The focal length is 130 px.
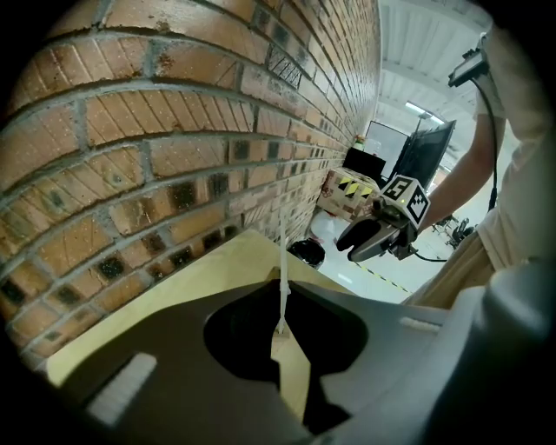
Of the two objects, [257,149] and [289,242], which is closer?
[257,149]

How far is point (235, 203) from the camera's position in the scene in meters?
0.285

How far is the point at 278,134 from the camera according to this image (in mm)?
279

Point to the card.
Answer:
[282, 256]

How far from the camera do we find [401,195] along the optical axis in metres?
0.182

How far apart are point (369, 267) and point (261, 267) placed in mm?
1601

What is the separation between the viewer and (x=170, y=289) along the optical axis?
177 mm

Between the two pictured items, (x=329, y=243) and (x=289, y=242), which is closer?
(x=289, y=242)

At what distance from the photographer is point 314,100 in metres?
0.313

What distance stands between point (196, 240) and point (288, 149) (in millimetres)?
330

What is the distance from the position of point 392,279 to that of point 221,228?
1.922 metres

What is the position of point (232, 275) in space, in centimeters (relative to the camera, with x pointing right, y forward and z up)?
(-9.3, 23.6, -10.9)

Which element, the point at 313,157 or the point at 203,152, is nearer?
the point at 203,152

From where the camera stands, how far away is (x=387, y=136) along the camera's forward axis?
5.882ft

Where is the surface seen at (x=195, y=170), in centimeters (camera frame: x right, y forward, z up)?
(-12.7, 17.1, 7.3)

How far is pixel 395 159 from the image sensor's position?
1847mm

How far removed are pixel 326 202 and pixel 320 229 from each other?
0.298 meters

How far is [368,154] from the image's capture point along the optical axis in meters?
1.149
